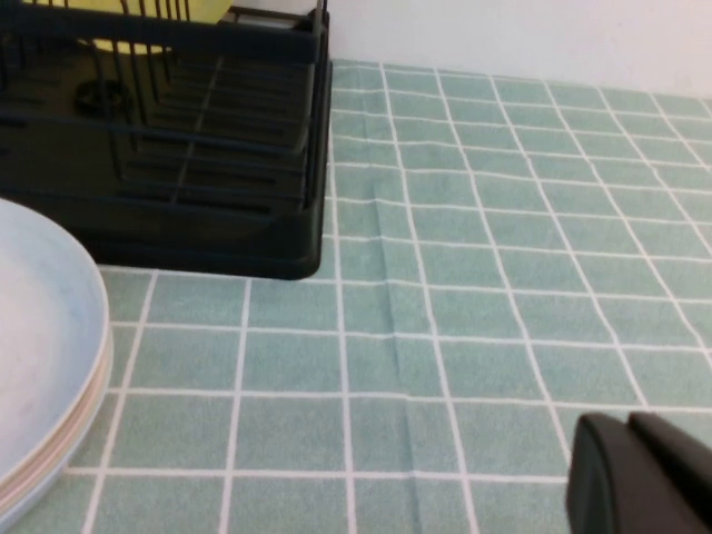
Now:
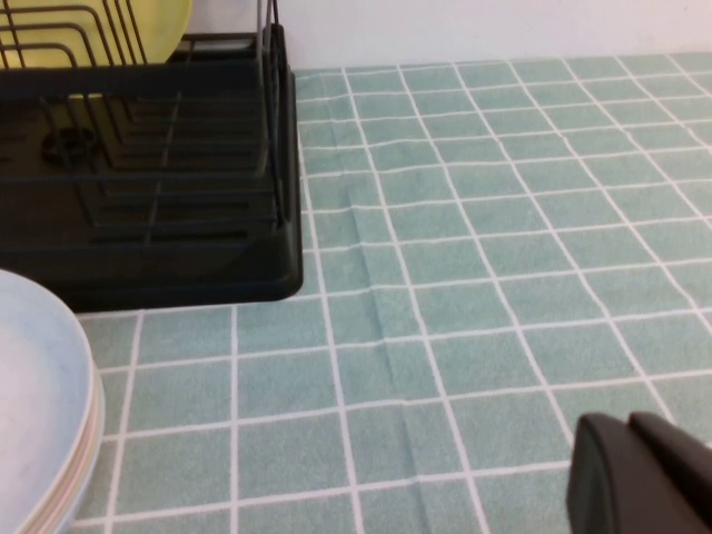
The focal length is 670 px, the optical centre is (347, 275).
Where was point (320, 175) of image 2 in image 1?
[348, 164]
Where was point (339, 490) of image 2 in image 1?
[335, 474]
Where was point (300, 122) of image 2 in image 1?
[334, 110]
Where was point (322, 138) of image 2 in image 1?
[353, 128]
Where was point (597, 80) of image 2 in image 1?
[630, 114]
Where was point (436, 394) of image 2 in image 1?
[440, 394]
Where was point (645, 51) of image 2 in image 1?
[680, 92]
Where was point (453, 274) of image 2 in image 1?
[468, 280]
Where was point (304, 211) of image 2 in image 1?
[327, 197]
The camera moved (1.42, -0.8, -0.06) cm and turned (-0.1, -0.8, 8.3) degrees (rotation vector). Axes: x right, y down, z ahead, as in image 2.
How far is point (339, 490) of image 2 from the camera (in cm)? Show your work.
Match in image 1: (335, 474)
Lens distortion: small
Without the rotation = (335, 474) rotated by (0.1, 0.8, -8.3) degrees = (373, 472)
Disparity in x = 373 - 339 = 34 px
Pixels from centre = 373 - 347 = 26 px
Depth = (focal length × move right - pixels from centre × move ahead) / disparity = (670 × 1.42 - 26 × (-0.06)) / 34 = (951.4 - (-1.56)) / 34 = 952.96 / 34 = 28.0 cm
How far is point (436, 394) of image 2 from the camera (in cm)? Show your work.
Match in image 1: (440, 394)
Lens distortion: small
Without the rotation = (440, 394) rotated by (0.1, 0.8, -8.3) degrees = (466, 378)
Disparity in x = 466 - 436 = 30 px
Pixels from centre = 466 - 347 = 119 px
Depth = (focal length × move right - pixels from centre × move ahead) / disparity = (670 × 1.42 - 119 × (-0.06)) / 30 = (951.4 - (-7.14)) / 30 = 958.54 / 30 = 32.0 cm
